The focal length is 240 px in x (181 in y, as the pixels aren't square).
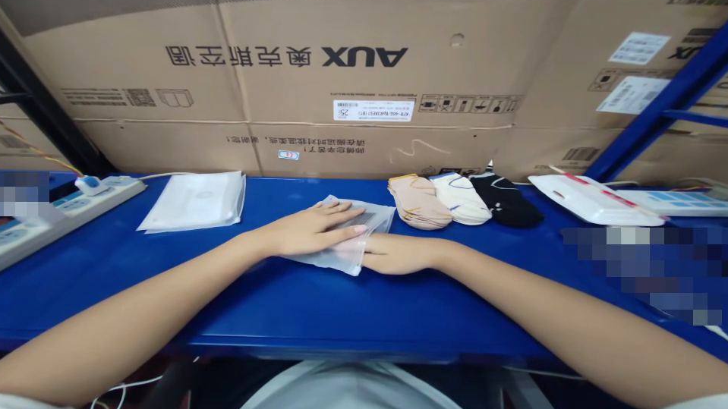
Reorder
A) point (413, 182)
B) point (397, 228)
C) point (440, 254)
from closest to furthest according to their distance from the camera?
point (440, 254) → point (397, 228) → point (413, 182)

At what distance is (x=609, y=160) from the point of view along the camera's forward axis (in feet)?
1.870

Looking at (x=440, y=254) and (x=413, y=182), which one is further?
(x=413, y=182)

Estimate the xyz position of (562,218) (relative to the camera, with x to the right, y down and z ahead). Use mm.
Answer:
(343, 28, 474)

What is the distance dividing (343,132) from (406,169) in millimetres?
186

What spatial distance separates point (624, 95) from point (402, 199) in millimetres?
464

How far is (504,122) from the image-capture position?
46.9cm

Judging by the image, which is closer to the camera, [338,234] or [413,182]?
[338,234]

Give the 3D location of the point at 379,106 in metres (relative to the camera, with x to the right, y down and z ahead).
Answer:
(0.027, -0.235, 0.418)

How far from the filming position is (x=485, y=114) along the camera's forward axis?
0.446 metres

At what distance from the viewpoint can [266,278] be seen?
1.122 ft

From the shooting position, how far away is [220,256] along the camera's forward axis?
27.2 cm

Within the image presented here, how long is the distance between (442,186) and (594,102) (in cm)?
33.1

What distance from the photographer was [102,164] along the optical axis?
1.670 feet

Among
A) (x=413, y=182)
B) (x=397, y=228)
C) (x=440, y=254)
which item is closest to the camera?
(x=440, y=254)

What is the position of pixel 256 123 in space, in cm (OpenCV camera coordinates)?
(-21.4, -21.4, 44.0)

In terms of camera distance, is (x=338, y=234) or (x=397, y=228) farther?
(x=397, y=228)

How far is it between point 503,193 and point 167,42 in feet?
2.287

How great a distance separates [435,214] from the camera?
437 mm

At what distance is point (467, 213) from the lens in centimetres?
44.9

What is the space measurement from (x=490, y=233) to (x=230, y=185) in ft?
1.693

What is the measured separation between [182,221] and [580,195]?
2.375 ft

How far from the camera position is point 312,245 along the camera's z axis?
1.036 feet
